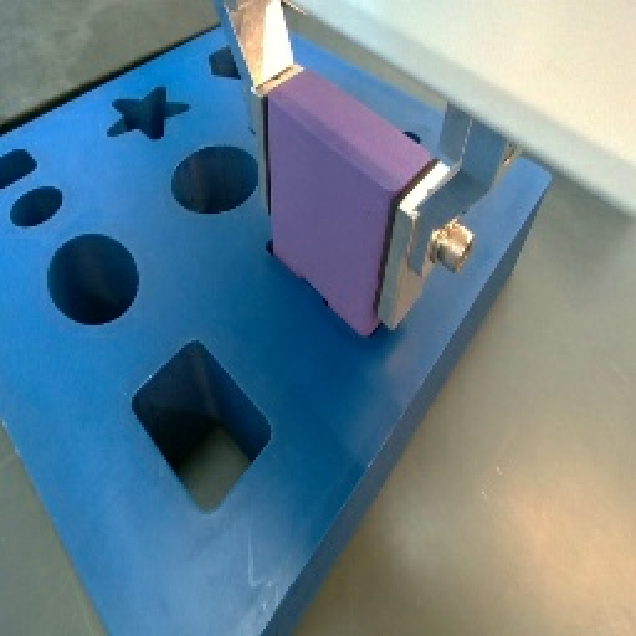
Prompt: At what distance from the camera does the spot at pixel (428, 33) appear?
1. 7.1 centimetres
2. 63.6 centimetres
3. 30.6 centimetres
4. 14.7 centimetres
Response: 1

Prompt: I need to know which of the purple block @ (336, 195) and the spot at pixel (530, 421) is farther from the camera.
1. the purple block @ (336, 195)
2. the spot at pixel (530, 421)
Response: 2

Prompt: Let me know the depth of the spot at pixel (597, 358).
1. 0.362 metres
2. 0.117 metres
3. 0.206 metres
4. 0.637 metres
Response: 3

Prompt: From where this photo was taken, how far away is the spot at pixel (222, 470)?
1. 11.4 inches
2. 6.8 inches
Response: 2

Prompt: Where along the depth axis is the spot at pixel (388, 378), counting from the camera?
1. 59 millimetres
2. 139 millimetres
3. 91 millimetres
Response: 2

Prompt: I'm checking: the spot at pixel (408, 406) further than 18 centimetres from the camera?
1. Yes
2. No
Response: 2

